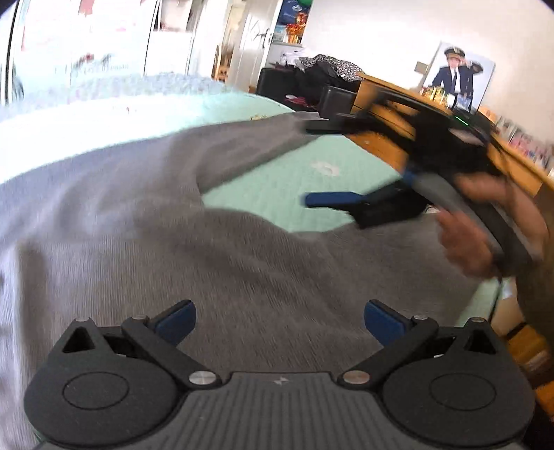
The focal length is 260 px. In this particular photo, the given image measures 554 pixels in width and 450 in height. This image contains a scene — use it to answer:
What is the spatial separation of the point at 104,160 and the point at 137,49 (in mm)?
2175

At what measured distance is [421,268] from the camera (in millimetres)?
255

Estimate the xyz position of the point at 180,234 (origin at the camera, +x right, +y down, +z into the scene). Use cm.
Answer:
(-8.0, 0.7, 20.6)

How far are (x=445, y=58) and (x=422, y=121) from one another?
5.368 ft

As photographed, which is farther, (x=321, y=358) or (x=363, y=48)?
(x=363, y=48)

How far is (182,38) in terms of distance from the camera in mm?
1784

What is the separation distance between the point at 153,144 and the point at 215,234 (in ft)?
0.759

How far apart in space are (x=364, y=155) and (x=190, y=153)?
1.284 ft

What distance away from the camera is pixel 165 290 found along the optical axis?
170mm

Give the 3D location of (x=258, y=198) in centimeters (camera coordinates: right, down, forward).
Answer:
(-2.3, -3.2, 31.3)

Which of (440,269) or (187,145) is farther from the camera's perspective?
(187,145)

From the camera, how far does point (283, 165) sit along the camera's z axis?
410 mm

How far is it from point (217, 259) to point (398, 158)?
1158mm

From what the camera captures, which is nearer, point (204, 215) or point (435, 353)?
point (435, 353)

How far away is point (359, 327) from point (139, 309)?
16.0 centimetres

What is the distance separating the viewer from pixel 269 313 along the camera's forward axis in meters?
0.176

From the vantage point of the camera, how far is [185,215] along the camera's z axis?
219 mm

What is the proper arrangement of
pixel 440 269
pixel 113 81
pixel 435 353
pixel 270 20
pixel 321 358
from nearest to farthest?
pixel 435 353 < pixel 321 358 < pixel 440 269 < pixel 113 81 < pixel 270 20

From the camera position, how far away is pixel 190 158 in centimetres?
32.9

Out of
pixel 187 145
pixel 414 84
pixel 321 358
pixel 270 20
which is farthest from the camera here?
pixel 270 20

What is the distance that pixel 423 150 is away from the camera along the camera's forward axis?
0.195 m

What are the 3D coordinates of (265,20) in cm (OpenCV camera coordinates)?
(-12.2, -204.9, 202.0)

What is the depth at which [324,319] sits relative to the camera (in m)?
0.181
